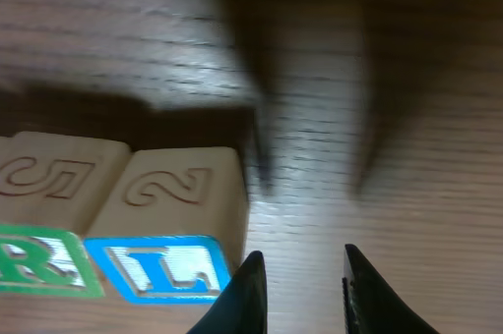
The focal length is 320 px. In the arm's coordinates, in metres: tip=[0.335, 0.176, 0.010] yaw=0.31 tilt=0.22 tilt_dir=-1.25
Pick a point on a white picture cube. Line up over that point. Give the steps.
White picture cube: pixel (52, 177)
Where the gripper would land: (294, 221)
Error right in the image ≈ -0.059 m
Error up in the image ≈ 0.035 m
Image right, in the arm's axes = (cos(yaw), sin(yaw)) = (cos(0.31), sin(0.31)) = (0.952, 0.305)
Image up, in the arm's axes = (-sin(yaw), cos(yaw)) = (-0.305, 0.952)
Move = error right · image right + error up · image up = -0.059 · (0.952, 0.305) + 0.035 · (-0.305, 0.952) = (-0.067, 0.015) m
Target = tip + move = (0.335, 0.176) + (-0.067, 0.015) = (0.268, 0.191) m
Length of the move = √((-0.067)² + 0.015²) = 0.069 m
Lined up already (within 0.02 m)? 0.069 ≥ 0.02, so no
